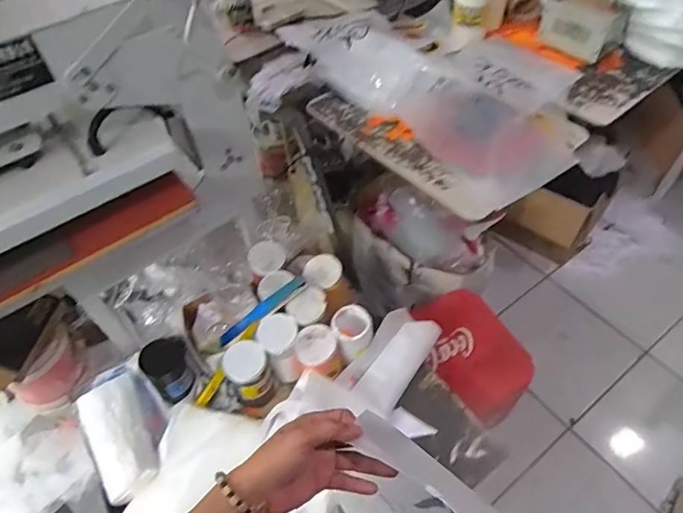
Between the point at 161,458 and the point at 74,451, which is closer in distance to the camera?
the point at 161,458

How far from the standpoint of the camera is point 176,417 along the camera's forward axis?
1.118 metres

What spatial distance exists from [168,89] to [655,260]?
1.727 m

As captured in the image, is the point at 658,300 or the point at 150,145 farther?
the point at 658,300

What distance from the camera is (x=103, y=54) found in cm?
79.1

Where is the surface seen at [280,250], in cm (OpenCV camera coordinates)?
(-15.5, -1.4, 122.9)

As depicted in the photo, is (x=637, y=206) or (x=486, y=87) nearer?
(x=486, y=87)

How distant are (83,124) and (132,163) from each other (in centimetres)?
11.0

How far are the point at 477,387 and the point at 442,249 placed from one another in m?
0.415

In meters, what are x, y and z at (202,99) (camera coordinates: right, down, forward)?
(-0.275, -0.310, 0.959)

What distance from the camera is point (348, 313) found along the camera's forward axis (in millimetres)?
1137

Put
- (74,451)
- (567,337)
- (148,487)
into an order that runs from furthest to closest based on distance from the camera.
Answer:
1. (567,337)
2. (74,451)
3. (148,487)

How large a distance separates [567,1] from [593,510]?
1343 mm

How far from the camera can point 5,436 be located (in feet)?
5.012

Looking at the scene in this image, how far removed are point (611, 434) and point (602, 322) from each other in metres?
0.398

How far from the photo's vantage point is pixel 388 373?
1.153m

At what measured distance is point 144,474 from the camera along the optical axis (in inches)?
40.14

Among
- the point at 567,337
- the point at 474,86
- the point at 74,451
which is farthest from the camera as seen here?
the point at 567,337

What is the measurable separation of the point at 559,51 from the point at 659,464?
1.160 metres

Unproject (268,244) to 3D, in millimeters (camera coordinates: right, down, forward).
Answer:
(-184, -31, 1221)

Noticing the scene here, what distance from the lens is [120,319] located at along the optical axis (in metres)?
1.511

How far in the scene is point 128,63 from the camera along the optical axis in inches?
32.72

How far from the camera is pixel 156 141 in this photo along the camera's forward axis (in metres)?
0.922
